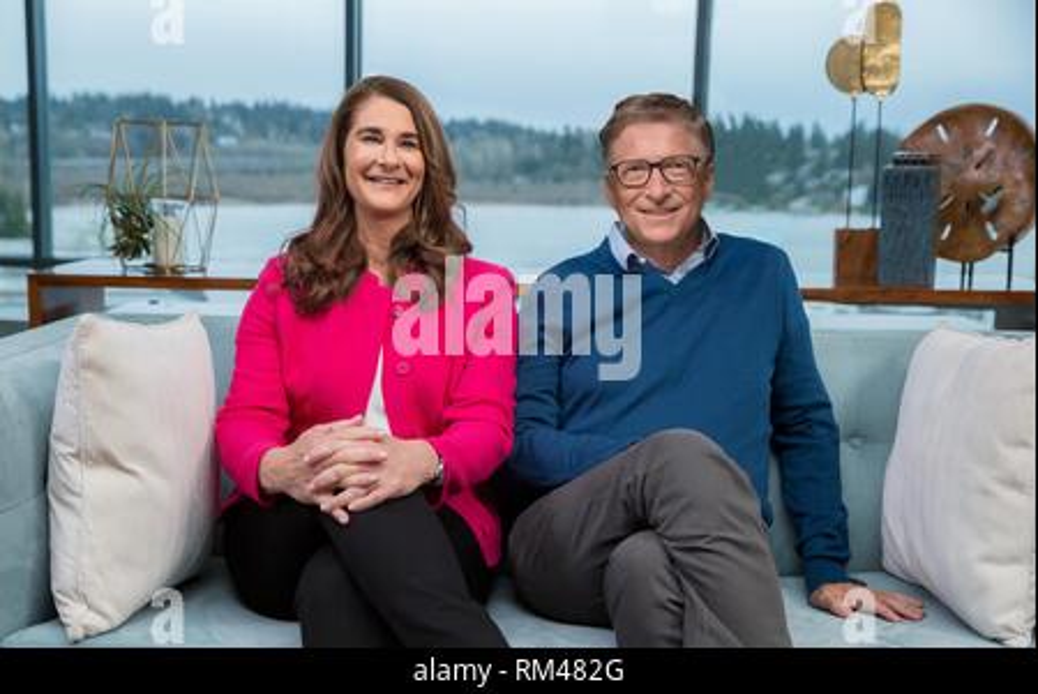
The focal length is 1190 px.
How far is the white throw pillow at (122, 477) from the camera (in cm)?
122.1
